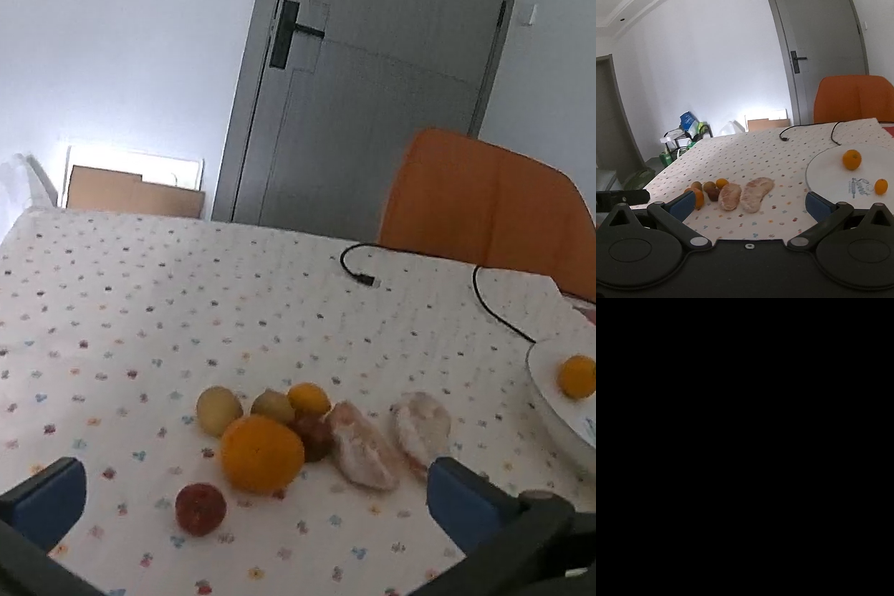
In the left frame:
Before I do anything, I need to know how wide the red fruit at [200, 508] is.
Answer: 2.4 cm
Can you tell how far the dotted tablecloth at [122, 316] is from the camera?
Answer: 39.0 cm
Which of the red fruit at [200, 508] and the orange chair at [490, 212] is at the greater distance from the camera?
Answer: the orange chair
